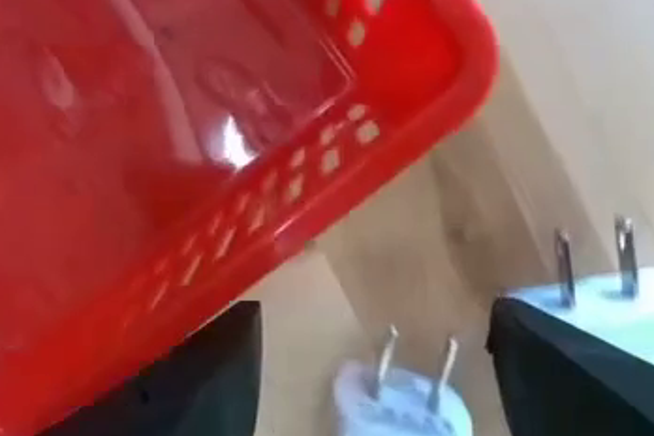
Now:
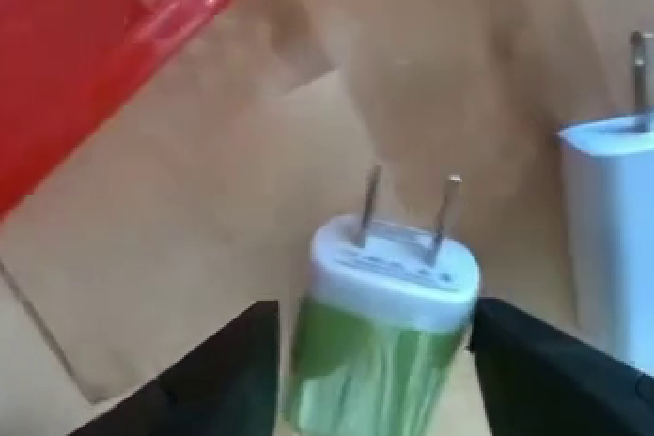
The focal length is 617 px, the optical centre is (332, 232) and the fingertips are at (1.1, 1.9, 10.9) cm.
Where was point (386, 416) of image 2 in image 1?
out of view
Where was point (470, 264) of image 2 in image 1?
[464, 414]
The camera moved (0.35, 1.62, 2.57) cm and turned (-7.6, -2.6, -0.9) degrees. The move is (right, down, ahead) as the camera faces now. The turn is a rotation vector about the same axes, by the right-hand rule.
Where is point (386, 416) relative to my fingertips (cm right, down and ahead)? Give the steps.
Match in image 1: out of view, so can't triangulate
Estimated depth ≈ 10.3 cm
Right of the camera = (x - centre x) × depth / focal length = (386 - 332) × 10.3 / 617 = 0.9 cm
Down from the camera = (y - centre y) × depth / focal length = (416 - 232) × 10.3 / 617 = 3.1 cm
From the fingertips = (right, down, depth) - fingertips = (0.9, 3.1, 10.3) - (1.1, 1.9, 10.9) = (-0.2, 1.2, -0.6) cm
Between the fingers? yes
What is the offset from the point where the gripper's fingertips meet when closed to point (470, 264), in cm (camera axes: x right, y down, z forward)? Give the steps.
Match in image 1: (464, 414)
Lens distortion: small
Corrected for the turn = (464, 414) rotated by (7.6, 2.6, 0.9) degrees = (487, 332)
Shift in y = 332 - 264 = 68 px
Pixels from centre = 332 - 232 = 100 px
Depth = (focal length × move down - pixels from centre × move ahead) / shift = (617 × 1.62 - 100 × 2.57) / 68 = (999.54 - 257) / 68 = 742.54 / 68 = 10.9 cm
Right of the camera = (x - centre x) × depth / focal length = (470 - 332) × 10.9 / 617 = 2.4 cm
Down from the camera = (y - centre y) × depth / focal length = (264 - 232) × 10.9 / 617 = 0.6 cm
From the fingertips = (right, down, depth) - fingertips = (2.4, 0.6, 10.9) - (1.1, 1.9, 10.9) = (1.3, -1.3, 0.0) cm
Between the fingers? maybe
